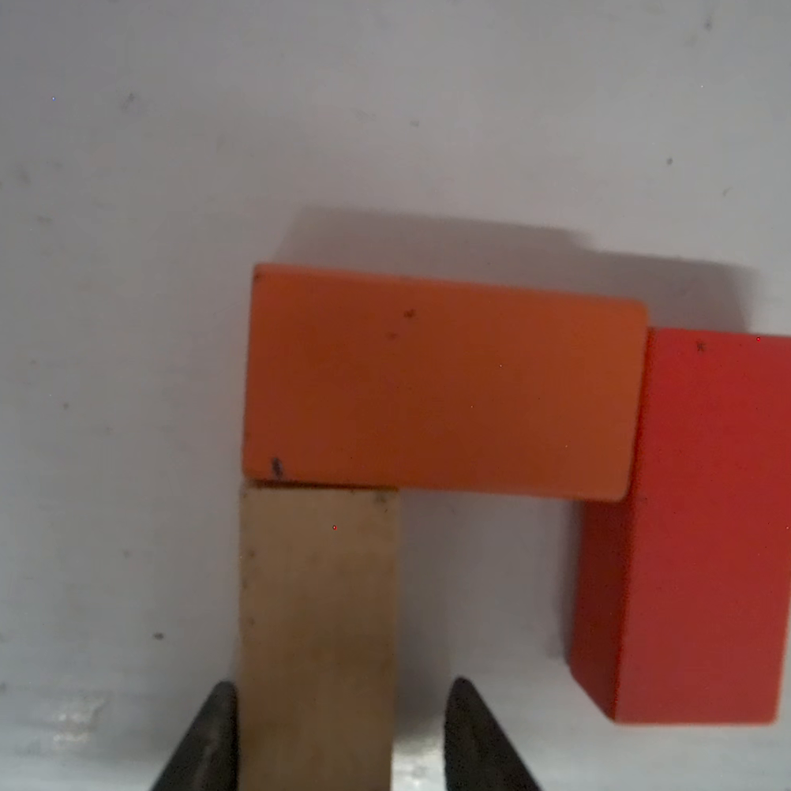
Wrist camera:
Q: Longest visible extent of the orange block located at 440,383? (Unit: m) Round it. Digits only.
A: 0.06
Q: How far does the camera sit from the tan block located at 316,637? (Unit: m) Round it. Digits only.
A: 0.08
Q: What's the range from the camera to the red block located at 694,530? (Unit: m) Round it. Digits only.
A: 0.08
